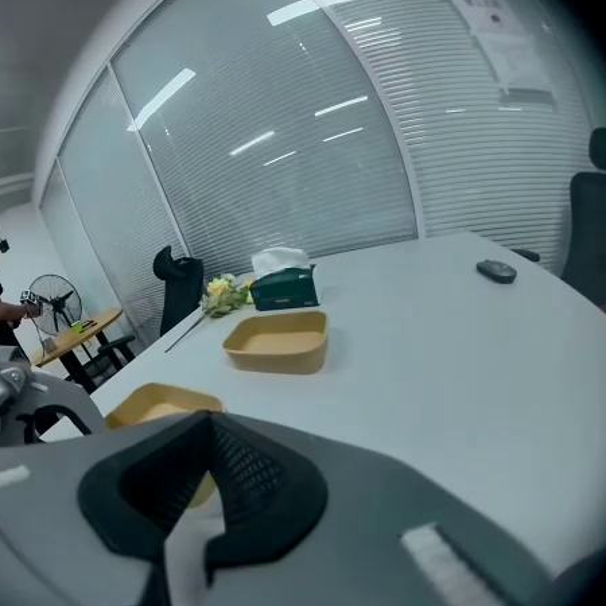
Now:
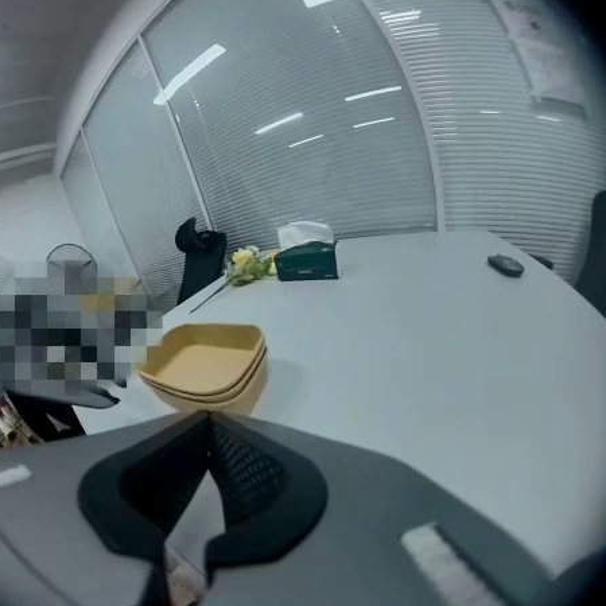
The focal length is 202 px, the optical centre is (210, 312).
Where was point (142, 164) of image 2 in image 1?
[117, 193]
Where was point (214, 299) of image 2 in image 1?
[191, 335]
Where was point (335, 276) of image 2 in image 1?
[315, 303]
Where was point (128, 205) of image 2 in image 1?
[106, 234]
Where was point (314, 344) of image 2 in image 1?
[294, 392]
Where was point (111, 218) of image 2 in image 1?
[90, 247]
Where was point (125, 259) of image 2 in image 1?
[107, 288]
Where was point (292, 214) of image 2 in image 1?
[270, 235]
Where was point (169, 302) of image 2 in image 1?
[152, 329]
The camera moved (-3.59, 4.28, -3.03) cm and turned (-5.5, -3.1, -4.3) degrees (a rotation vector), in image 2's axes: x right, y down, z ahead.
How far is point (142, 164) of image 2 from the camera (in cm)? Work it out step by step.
In image 1: (117, 193)
Lens distortion: too large to triangulate
Depth by eye ≈ 118.2 cm
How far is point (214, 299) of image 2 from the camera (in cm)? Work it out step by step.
In image 1: (191, 335)
Lens distortion: small
Without the rotation = (191, 335) rotated by (5.5, 3.1, 4.3) degrees = (201, 314)
Shift in y = 314 − 299 = 15 px
Pixels from centre = 314 − 312 = 2 px
Depth = (focal length × move down − pixels from centre × move ahead) ÷ shift = (202 × 4.28 − 2 × (-3.03)) ÷ 15 = (864.56 − (-6.06)) ÷ 15 = 870.62 ÷ 15 = 58.0 cm
